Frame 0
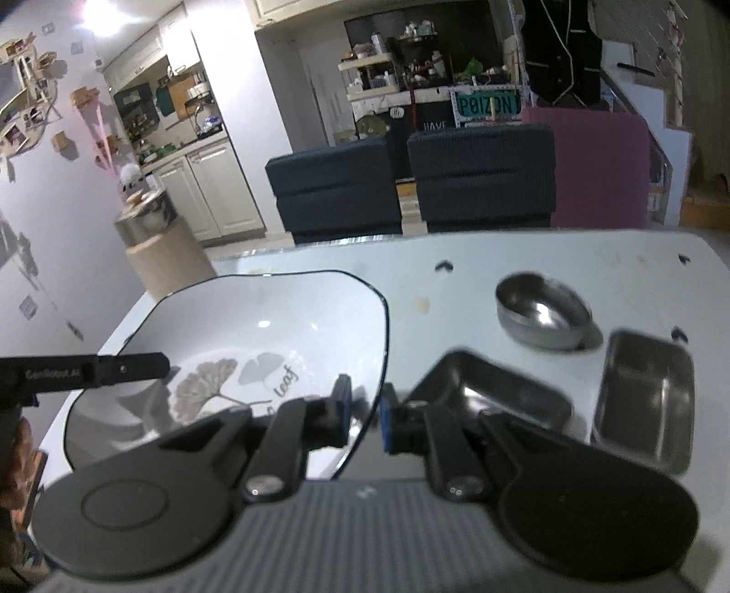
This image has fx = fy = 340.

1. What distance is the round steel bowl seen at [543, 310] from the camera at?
37.0 cm
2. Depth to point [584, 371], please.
30.7 cm
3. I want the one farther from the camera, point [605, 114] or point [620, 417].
Point [605, 114]
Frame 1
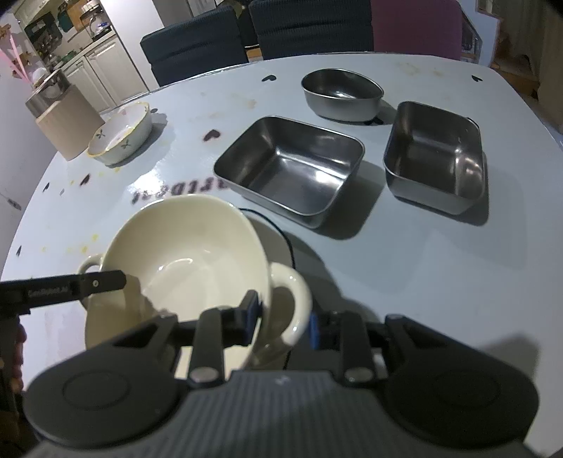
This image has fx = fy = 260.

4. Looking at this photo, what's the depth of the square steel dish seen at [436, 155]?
27.1 cm
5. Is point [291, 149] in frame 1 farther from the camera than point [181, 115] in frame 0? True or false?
False
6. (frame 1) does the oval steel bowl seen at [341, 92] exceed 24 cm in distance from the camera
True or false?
True
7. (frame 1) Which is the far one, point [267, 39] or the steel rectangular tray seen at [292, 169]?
Point [267, 39]
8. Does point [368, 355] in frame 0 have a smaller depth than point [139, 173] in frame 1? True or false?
True
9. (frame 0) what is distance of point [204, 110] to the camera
195.7 cm
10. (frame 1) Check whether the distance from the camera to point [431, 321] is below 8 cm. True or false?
False
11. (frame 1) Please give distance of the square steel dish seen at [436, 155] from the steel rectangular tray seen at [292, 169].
18.2 cm
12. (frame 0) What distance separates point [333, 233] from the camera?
100.2 cm
